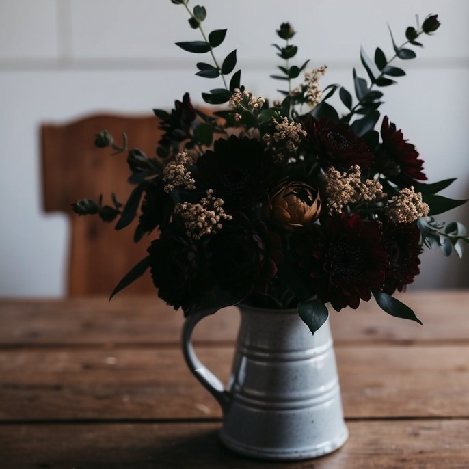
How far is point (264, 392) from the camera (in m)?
0.729
